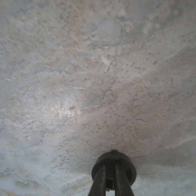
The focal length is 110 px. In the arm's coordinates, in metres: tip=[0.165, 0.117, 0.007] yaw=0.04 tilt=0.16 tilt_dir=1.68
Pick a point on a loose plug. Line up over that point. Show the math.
Loose plug: at (113, 158)
Where the gripper would land: (110, 166)
Gap right in the image ≈ 0.002 m
Gap up in the image ≈ 0.012 m
Image right, in the arm's axes = (cos(yaw), sin(yaw)) = (cos(0.04), sin(0.04)) = (0.999, 0.040)
Image up, in the arm's axes = (-sin(yaw), cos(yaw)) = (-0.040, 0.999)
Move = gap right × image right + gap up × image up = 0.002 × (0.999, 0.040) + 0.012 × (-0.040, 0.999) = (0.002, 0.012) m
Goal = tip + move = (0.165, 0.117) + (0.002, 0.012) = (0.167, 0.129) m
Distance to move = √(0.002² + 0.012²) = 0.012 m
Lined up to begin with (within 0.02 m)? 0.012 < 0.02, so yes
